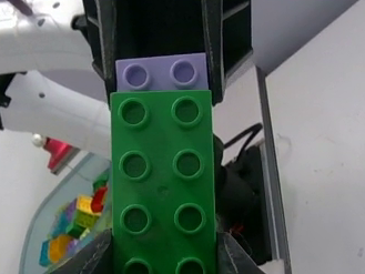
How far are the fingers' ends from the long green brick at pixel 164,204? 2.6cm
